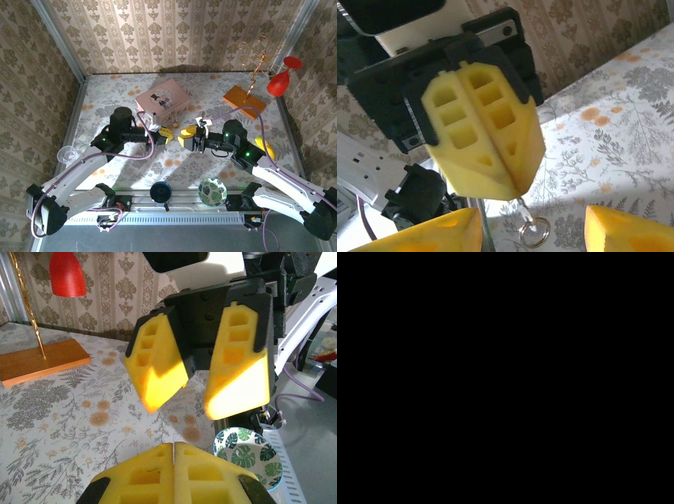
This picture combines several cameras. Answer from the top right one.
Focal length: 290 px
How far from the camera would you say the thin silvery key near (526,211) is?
457 mm.
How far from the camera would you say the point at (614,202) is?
404 mm.
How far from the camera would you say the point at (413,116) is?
131 mm.
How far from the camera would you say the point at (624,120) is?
516 mm.
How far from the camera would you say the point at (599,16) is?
730 mm.
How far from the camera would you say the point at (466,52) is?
145 mm.
